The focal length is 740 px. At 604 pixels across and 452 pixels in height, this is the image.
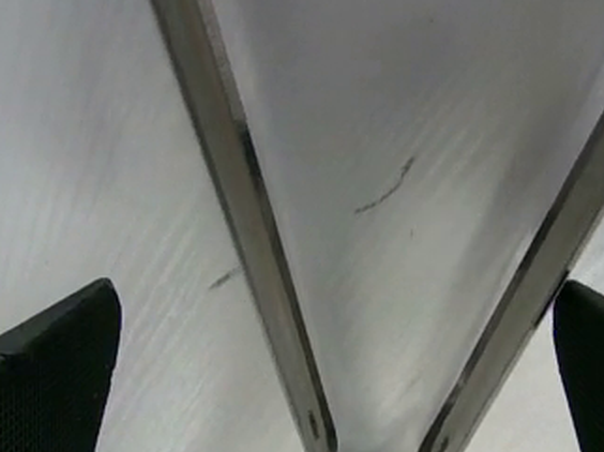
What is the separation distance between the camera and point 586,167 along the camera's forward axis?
5.75 inches

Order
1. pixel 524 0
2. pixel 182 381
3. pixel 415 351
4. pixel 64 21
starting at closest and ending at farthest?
pixel 524 0
pixel 64 21
pixel 415 351
pixel 182 381

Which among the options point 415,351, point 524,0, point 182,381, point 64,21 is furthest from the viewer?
point 182,381

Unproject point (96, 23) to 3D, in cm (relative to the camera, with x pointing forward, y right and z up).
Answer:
(15.2, -4.2, 4.1)

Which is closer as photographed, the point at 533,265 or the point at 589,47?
the point at 589,47

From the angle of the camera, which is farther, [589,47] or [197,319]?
[197,319]

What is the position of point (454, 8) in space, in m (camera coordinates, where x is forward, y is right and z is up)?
(0.135, 0.029, 0.041)

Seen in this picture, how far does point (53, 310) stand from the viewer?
0.431 feet

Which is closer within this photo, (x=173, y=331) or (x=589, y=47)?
(x=589, y=47)

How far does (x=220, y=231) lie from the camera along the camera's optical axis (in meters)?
0.173

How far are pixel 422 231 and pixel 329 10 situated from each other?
52 millimetres

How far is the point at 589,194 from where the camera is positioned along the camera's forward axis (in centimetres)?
14.9

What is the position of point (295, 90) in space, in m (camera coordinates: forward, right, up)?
(0.151, -0.001, 0.028)

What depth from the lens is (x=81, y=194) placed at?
176 millimetres

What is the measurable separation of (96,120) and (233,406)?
86mm

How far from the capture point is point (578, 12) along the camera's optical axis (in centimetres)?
13.1

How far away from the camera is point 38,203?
7.10 inches

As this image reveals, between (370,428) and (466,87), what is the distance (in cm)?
9.9

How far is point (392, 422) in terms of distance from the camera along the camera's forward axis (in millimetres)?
195

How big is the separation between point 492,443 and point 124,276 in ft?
0.342

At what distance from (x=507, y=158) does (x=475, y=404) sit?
7.0cm

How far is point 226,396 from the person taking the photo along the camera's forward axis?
20.2cm

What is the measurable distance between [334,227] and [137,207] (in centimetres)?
4.6
